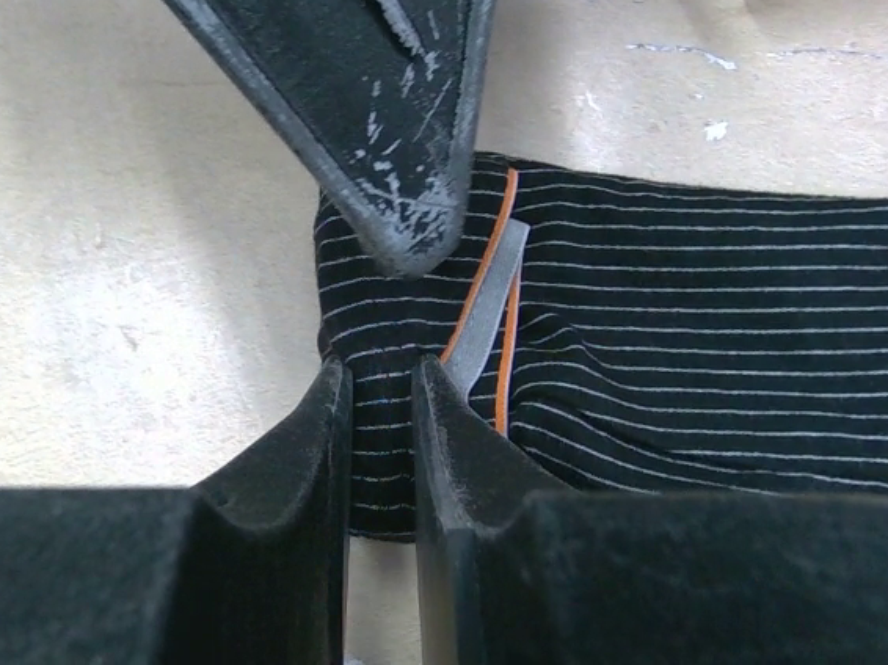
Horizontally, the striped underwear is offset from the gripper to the right.
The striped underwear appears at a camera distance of 0.16 m.
